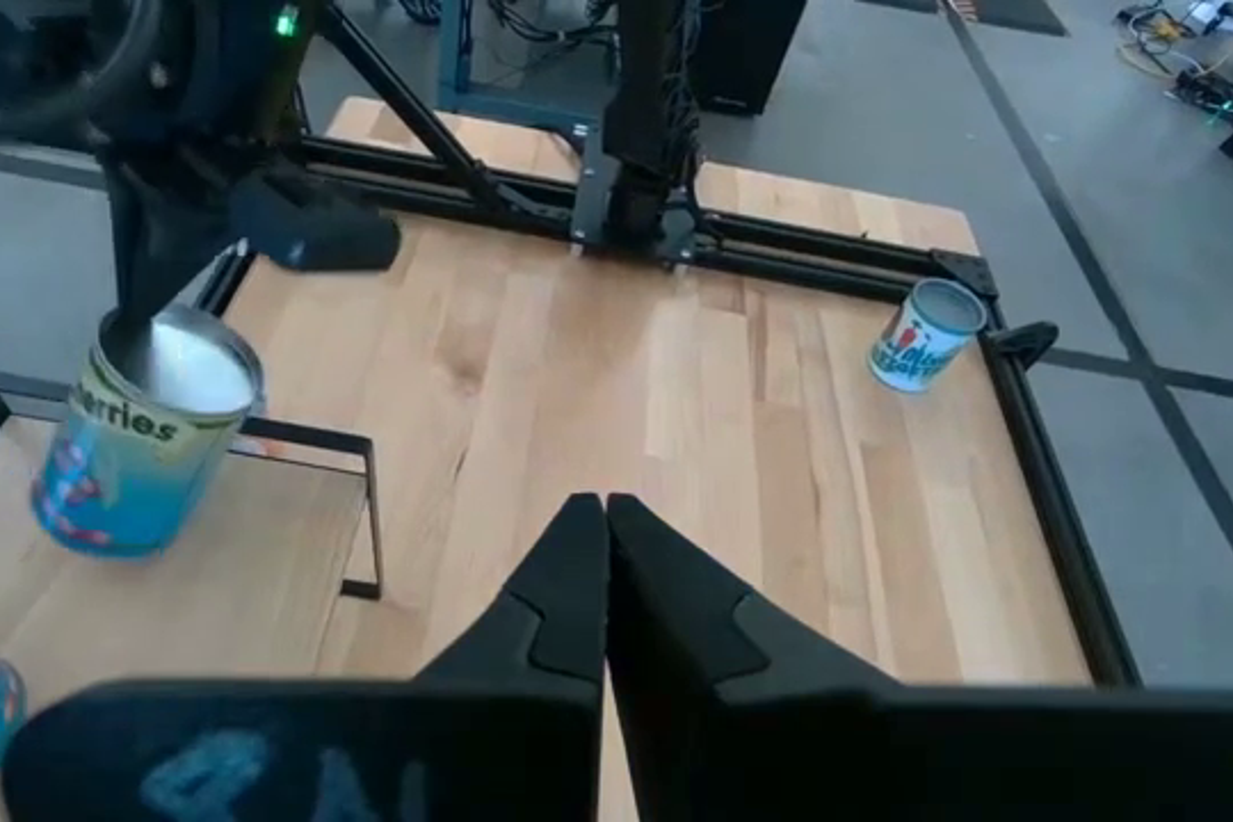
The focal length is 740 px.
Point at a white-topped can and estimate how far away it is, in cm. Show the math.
Pixel: (939, 320)
Endpoints: (880, 380), (965, 288)
Size in the image = sqrt((965 - 880)^2 + (380 - 288)^2) = 125 px
Physical size ≈ 10.6 cm
Depth = focal length * physical size / size in the image = 740 * 10.6 / 125 = 62.8 cm
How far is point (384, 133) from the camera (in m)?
0.830
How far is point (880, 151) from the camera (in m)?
2.548
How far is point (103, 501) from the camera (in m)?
0.309
